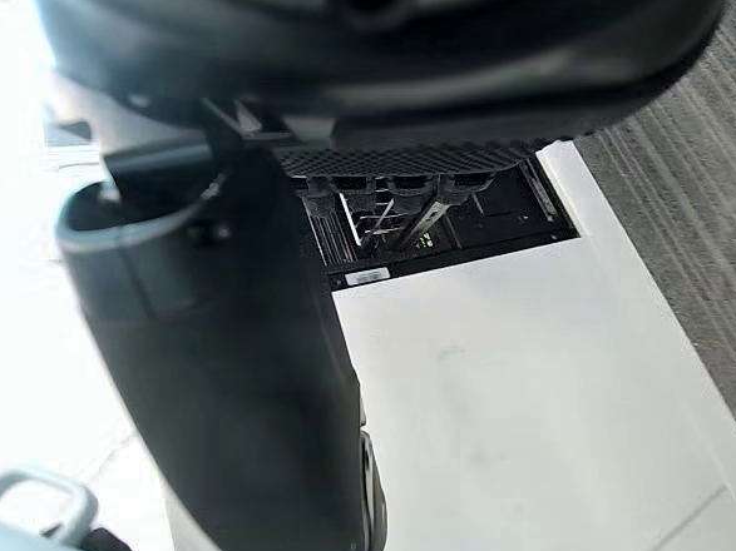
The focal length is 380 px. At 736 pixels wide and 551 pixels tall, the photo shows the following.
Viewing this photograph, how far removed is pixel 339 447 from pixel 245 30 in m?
0.064

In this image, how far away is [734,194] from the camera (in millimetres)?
572

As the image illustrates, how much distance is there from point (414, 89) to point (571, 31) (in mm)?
19

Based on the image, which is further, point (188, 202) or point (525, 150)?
point (525, 150)

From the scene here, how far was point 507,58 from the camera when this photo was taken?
4.6 cm

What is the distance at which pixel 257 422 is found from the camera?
5.8 cm

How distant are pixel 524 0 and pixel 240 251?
0.045 metres

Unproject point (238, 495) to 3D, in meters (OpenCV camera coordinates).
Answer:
(-0.021, 0.036, 0.062)

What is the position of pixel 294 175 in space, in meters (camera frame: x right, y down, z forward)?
(-0.016, -0.021, 0.081)

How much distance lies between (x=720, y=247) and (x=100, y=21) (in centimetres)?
80.2

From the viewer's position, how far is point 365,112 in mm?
51

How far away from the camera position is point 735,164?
56.9 cm

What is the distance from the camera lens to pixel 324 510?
0.223 feet

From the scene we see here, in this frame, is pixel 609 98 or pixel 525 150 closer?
pixel 609 98

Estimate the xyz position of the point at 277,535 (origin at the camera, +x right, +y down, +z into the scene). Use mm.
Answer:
(-16, 47, 67)

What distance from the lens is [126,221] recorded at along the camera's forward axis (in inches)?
1.90

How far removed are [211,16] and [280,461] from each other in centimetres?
6.1

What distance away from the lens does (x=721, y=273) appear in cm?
57.7

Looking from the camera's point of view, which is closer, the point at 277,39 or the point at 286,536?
the point at 277,39

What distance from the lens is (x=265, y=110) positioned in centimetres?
5.1
